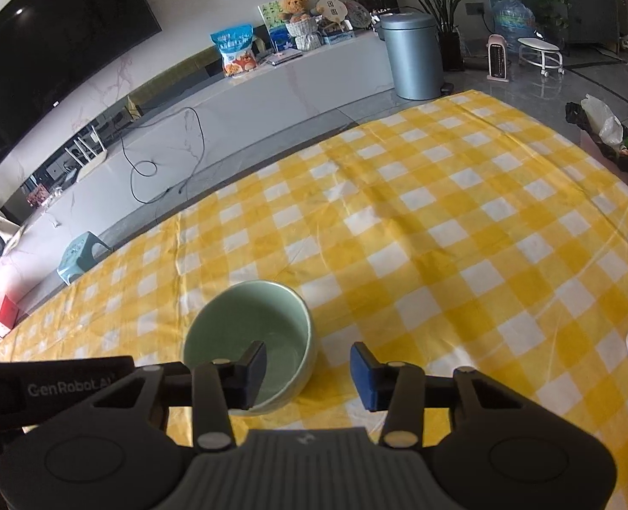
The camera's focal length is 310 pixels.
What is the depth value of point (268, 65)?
~48.6 in
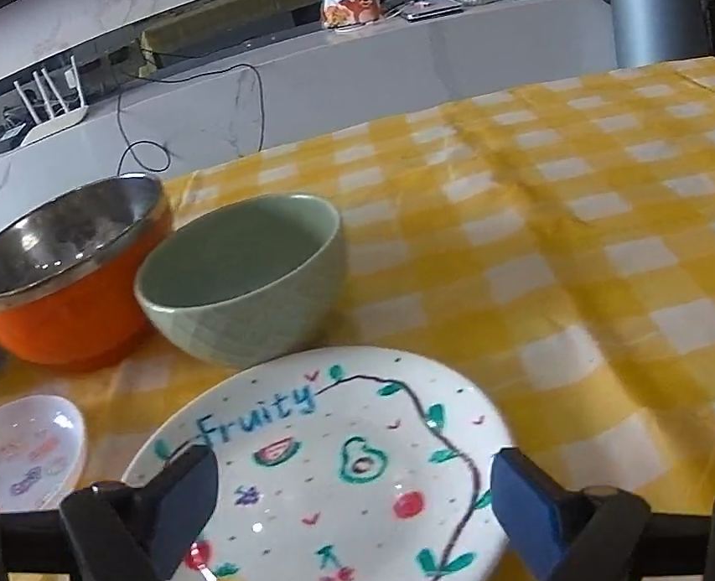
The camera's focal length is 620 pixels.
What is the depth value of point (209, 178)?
~20.2 in
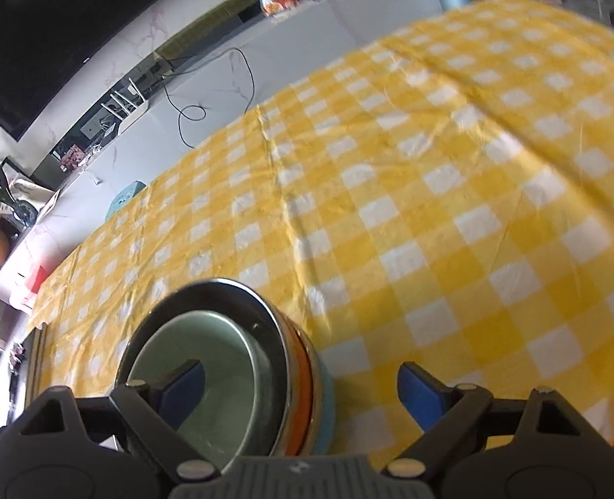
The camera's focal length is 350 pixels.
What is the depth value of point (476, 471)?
~1.9 in
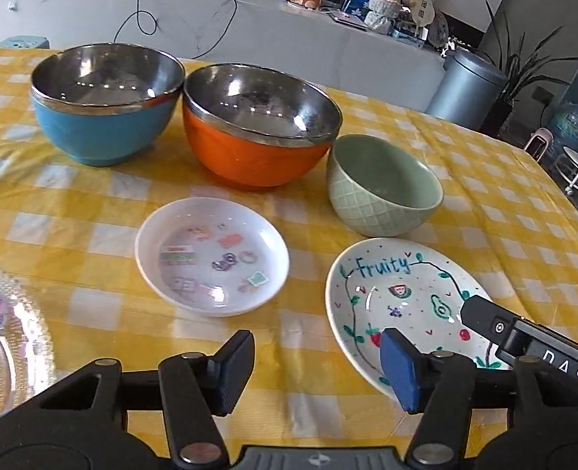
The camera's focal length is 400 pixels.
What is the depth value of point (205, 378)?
~3.7 in
